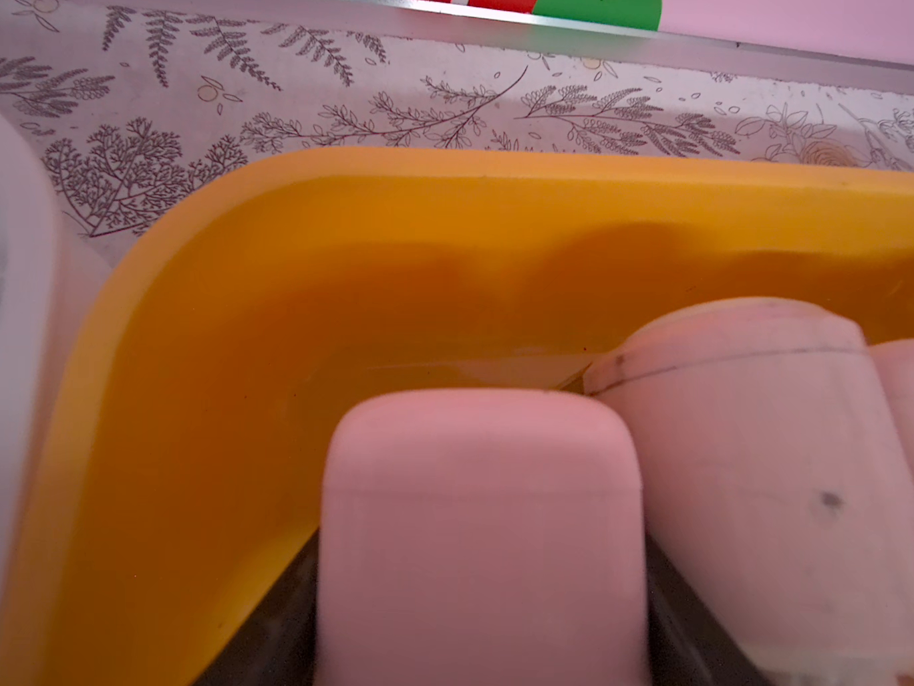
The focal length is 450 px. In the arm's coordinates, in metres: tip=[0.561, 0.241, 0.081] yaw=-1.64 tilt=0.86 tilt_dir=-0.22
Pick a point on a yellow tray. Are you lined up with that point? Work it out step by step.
Yellow tray: pixel (655, 234)
Going straight down, the gripper lands at: (473, 557)
Offset right in the image ≈ 0.057 m
Offset up in the image ≈ 0.081 m
Image right, in the arm's axes = (cos(yaw), sin(yaw)) = (cos(-1.64), sin(-1.64)) = (-0.069, -0.998)
Image up, in the arm's axes = (-sin(yaw), cos(yaw)) = (0.998, -0.069)
Move = offset right × image right + offset up × image up = 0.057 × (-0.069, -0.998) + 0.081 × (0.998, -0.069) = (0.077, -0.062) m
Goal = tip + move = (0.561, 0.241) + (0.077, -0.062) = (0.638, 0.179) m
Length of the move = √(0.077² + (-0.062)²) = 0.099 m
Lined up (within 0.02 m)? 0.099 ≥ 0.02, so no
